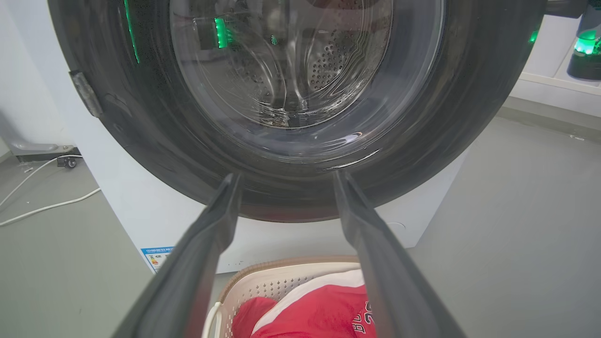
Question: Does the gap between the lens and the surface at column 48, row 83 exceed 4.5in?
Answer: yep

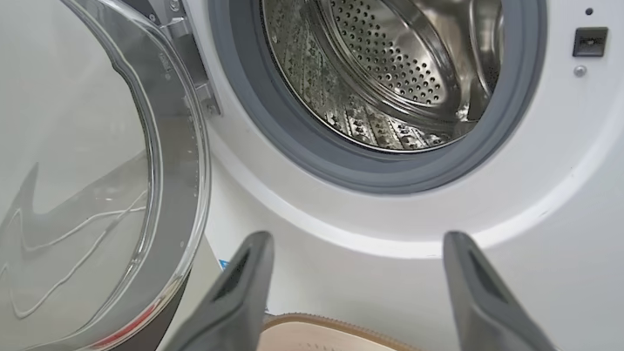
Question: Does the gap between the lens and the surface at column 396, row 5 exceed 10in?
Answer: yep

